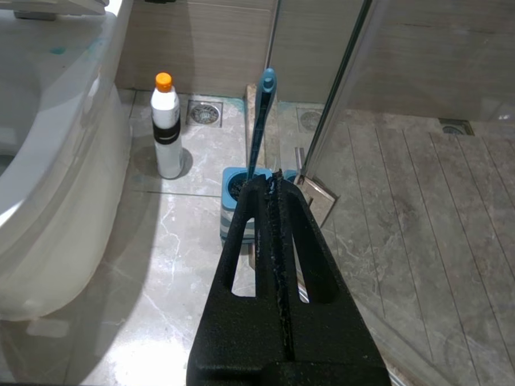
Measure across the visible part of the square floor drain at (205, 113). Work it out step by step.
Physical size ≈ 9.5 cm
Edges: (187, 112), (221, 114)
Size in pixels = √((221 − 187)² + (114 − 112)²) = 34 px
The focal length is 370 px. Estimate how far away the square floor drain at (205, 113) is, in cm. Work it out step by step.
Depth = focal length × physical size / size in pixels = 370 × 9.5 / 34 = 103.4 cm
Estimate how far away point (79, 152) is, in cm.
48.7
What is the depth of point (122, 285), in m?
0.745
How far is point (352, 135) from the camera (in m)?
0.416
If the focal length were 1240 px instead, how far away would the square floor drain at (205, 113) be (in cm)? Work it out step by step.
Depth = focal length × physical size / size in pixels = 1240 × 9.5 / 34 = 346.5 cm
